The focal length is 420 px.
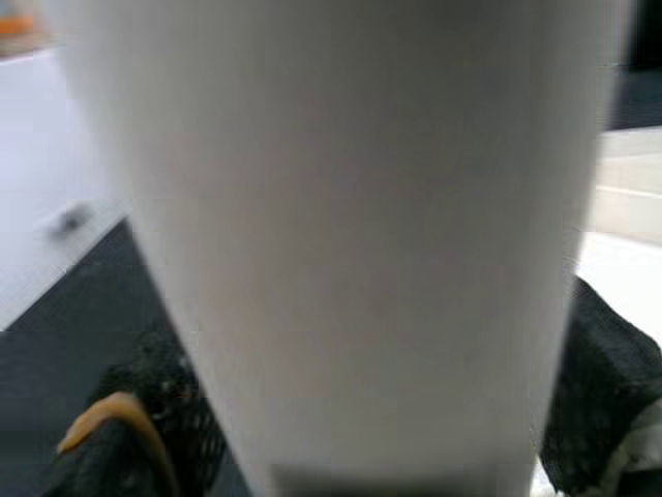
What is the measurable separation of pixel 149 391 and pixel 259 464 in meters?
0.02

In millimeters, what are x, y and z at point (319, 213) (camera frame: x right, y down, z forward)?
(-1, -3, 44)

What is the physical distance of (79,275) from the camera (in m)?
0.32

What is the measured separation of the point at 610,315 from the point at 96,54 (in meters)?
0.08

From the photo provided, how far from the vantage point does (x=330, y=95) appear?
4.0cm

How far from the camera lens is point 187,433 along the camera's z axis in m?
0.06

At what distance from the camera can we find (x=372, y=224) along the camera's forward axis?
0.04 metres

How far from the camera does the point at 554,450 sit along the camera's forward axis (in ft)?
0.21

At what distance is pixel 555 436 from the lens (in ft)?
0.21

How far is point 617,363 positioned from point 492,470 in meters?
0.02

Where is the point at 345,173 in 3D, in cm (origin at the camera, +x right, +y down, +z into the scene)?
(0.2, -0.7, 4.3)

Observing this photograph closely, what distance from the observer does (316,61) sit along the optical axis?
0.128 feet

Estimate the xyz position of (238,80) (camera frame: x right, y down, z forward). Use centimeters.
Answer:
(-0.9, -1.6, 4.1)

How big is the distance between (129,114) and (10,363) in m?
0.27

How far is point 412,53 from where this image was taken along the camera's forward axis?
0.126 feet

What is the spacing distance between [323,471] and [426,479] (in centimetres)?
1.6

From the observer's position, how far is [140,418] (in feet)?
0.18

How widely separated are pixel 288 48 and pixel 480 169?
0.075 ft
